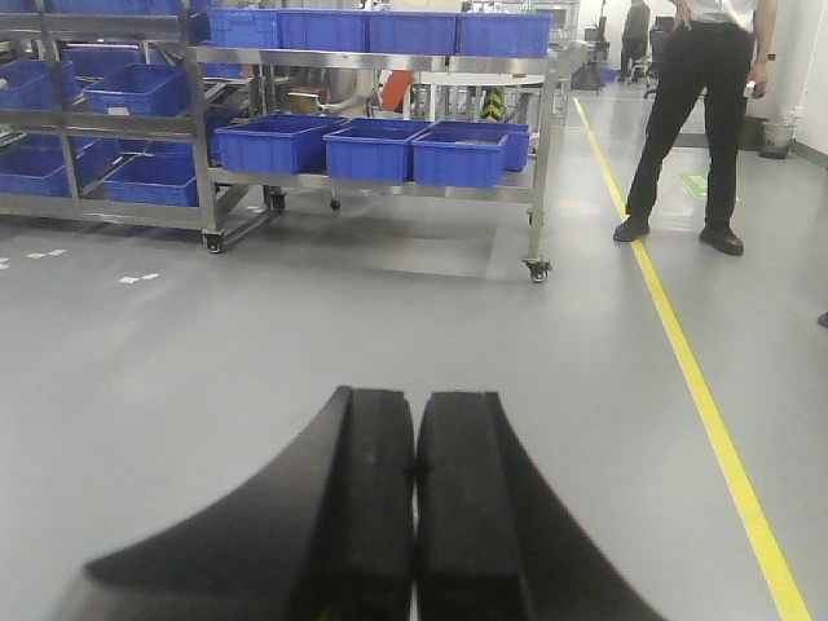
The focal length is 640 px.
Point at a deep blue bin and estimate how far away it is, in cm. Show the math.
Pixel: (512, 35)
Edge pixels: (458, 35), (549, 35)
Size in the image = 549 - 458 = 91 px
True size ≈ 32.5 cm
Depth = focal length × true size / size in the image = 640 × 32.5 / 91 = 228.6 cm
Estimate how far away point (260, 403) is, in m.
1.793
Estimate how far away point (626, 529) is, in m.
1.374
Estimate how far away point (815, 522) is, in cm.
139.9
